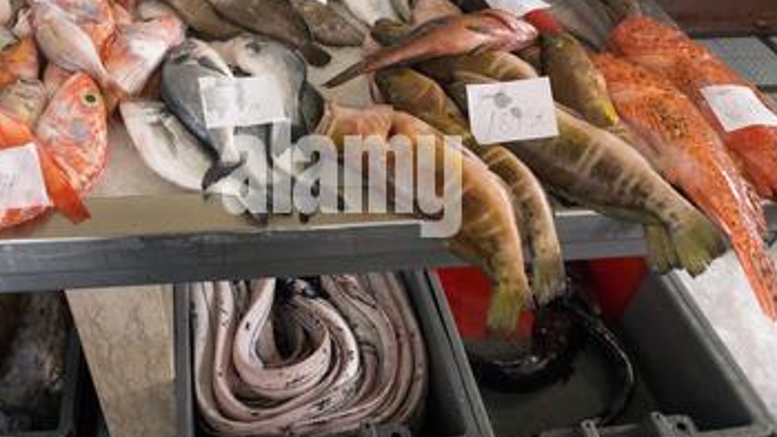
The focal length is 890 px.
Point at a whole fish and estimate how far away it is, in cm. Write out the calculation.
Pixel: (616, 185)
Endpoints: (453, 83), (720, 253)
Apparent size = √((720 − 453)² + (253 − 83)²) = 317 px
True size ≈ 36.3 cm
Depth = focal length × true size / apparent size = 890 × 36.3 / 317 = 101.9 cm
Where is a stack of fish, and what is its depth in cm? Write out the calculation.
Pixel: (307, 356)
Endpoints: (194, 358), (425, 353)
Apparent size = √((425 − 194)² + (358 − 353)²) = 231 px
True size ≈ 35.3 cm
Depth = focal length × true size / apparent size = 890 × 35.3 / 231 = 136.0 cm
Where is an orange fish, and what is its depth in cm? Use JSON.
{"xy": [695, 165], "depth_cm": 103.5}
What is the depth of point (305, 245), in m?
0.978
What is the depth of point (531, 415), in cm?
153.2
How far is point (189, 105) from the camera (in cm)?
100.9
